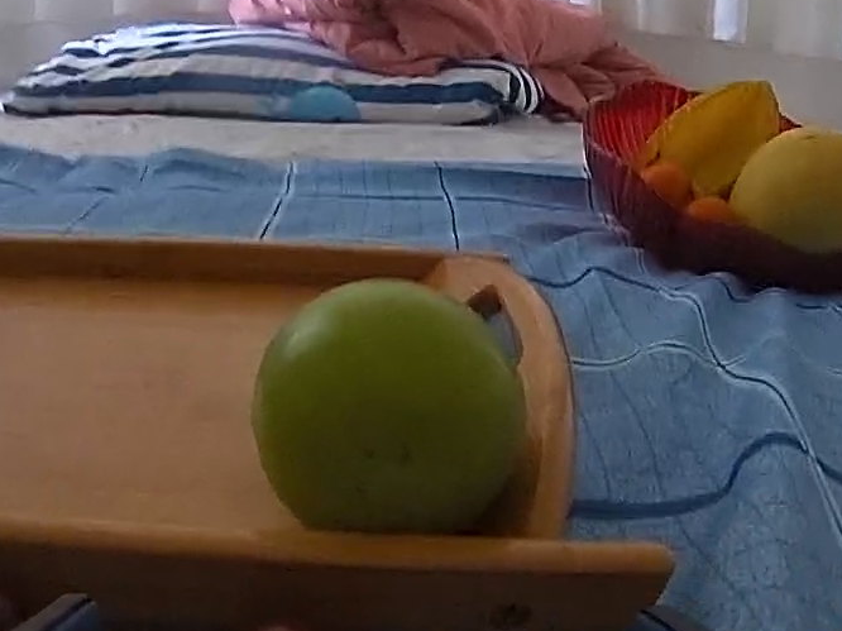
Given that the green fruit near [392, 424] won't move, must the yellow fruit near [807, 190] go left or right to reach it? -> left
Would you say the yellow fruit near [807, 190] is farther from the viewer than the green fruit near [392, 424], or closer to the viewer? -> farther
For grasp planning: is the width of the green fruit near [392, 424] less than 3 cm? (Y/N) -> N
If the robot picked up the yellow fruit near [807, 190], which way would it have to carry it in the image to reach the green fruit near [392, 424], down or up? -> down
